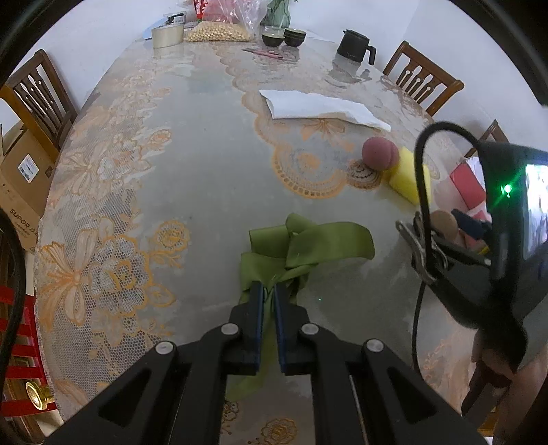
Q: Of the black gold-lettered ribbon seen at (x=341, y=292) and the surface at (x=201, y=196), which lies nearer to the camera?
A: no black gold-lettered ribbon in this image
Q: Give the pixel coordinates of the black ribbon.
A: no black ribbon in this image
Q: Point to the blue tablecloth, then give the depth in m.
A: not in frame
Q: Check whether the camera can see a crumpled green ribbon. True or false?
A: true
